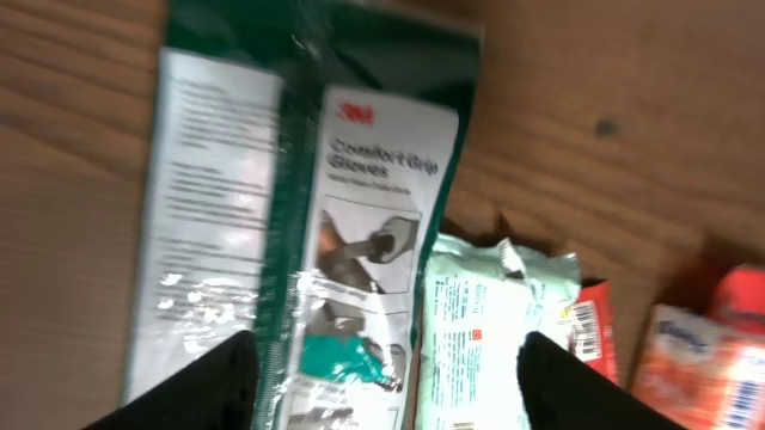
which direction does the printed barcode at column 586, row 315 need to go to line up with the gripper, right or left as seen in the picture? left
Looking from the printed barcode in the image, is the green packet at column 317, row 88 up or down? up
Would a person carrying the printed barcode over to the green packet have to move it toward the right or the left side of the photo? left
